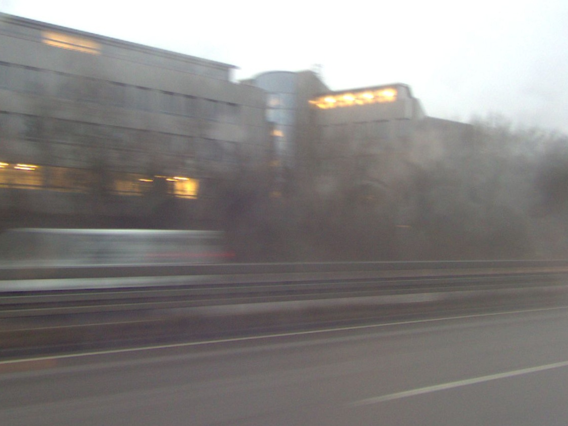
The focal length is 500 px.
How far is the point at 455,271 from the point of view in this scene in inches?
552

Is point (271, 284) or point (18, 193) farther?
point (18, 193)

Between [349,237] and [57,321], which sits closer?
[57,321]

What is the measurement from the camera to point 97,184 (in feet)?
91.1

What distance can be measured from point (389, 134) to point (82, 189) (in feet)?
141

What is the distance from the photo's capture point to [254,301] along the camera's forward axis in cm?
992

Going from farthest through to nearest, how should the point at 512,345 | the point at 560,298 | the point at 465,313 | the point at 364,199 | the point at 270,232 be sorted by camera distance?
the point at 364,199 → the point at 270,232 → the point at 560,298 → the point at 465,313 → the point at 512,345

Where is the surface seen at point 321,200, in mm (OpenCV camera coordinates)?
(2822, -930, 39096)

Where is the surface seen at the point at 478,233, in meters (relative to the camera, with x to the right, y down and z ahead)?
(16.11, 1.69, 42.97)

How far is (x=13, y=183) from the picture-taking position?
23.3m

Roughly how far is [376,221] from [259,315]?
97.9ft

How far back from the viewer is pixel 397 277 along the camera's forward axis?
464 inches

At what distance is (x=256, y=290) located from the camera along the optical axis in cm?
957

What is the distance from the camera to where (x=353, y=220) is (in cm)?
3972

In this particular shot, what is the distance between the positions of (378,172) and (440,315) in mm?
29440

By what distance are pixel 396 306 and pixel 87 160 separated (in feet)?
65.0

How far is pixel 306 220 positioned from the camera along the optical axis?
3493 cm

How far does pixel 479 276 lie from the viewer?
43.1 ft

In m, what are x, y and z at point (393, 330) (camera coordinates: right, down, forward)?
(1.90, 1.99, 8.84)

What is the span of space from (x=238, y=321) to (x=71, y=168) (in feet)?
60.4

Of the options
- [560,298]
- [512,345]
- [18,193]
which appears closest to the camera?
[512,345]

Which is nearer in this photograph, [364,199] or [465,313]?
[465,313]

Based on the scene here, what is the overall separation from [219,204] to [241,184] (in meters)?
2.47
